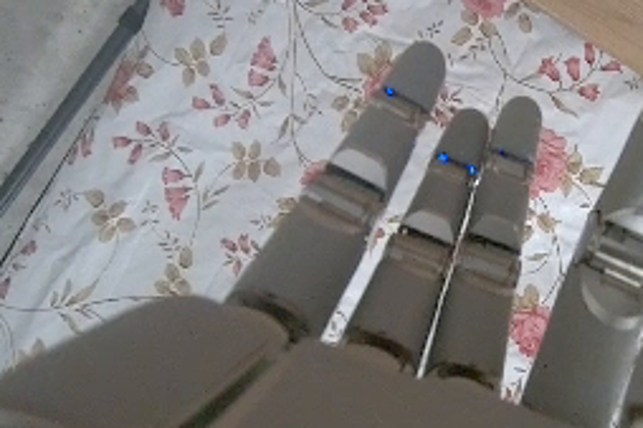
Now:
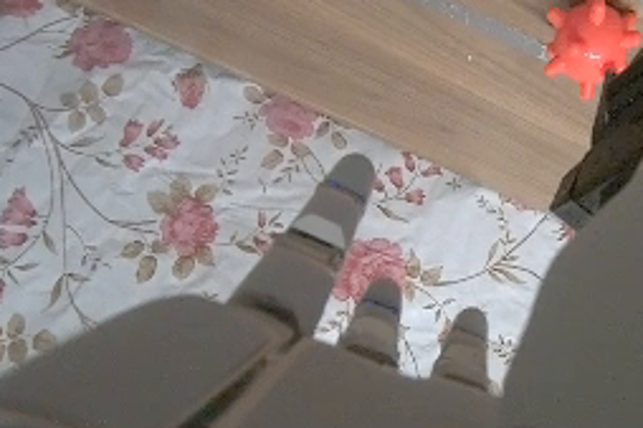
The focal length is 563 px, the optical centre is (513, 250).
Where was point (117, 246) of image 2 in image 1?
[329, 98]
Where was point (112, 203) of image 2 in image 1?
[329, 60]
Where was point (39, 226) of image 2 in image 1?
[277, 71]
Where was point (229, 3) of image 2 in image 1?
out of view
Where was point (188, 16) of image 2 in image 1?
out of view
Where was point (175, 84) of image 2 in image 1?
out of view
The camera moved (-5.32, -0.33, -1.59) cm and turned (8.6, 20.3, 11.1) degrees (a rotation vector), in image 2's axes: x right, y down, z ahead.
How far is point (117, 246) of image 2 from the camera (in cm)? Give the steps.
Match in image 1: (329, 98)
Lens distortion: small, but non-square pixels can throw off triangulation
Depth ≈ 58.0 cm
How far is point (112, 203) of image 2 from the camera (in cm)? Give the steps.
Match in image 1: (329, 60)
Lens distortion: small, but non-square pixels can throw off triangulation
Depth ≈ 58.5 cm
